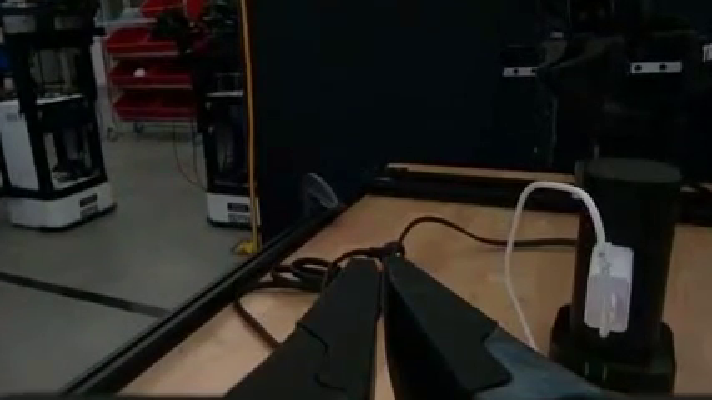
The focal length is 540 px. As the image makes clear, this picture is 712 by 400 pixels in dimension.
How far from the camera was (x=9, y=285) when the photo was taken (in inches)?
94.33

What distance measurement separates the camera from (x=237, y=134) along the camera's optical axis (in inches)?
112.38

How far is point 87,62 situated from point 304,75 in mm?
2178

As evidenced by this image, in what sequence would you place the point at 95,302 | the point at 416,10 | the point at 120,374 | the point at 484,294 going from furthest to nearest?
the point at 95,302 → the point at 416,10 → the point at 484,294 → the point at 120,374

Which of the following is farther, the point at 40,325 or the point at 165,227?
the point at 165,227

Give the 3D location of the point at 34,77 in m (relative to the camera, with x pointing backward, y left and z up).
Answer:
(-2.815, 1.757, 0.668)

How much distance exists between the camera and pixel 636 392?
0.35m

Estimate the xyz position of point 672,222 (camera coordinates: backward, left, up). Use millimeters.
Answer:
(-342, -194, -14)

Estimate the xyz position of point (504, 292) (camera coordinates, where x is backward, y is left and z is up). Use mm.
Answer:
(-515, -137, -86)

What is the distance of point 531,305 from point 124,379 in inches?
13.50

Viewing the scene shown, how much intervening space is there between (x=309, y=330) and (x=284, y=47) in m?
1.47

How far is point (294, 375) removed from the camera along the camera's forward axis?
6.1cm

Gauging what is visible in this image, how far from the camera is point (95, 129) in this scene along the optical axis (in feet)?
10.48

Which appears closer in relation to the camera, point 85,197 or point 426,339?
point 426,339

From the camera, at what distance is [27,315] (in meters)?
2.15

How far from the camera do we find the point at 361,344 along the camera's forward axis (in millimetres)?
69

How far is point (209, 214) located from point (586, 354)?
114.24 inches

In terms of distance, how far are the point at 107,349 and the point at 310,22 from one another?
1.39m

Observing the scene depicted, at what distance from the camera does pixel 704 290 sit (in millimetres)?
505

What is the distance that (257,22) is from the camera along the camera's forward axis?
146.9 cm

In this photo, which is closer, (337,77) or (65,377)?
(337,77)

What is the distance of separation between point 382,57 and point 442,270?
2.995ft

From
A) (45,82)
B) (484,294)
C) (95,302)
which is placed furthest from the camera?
(45,82)
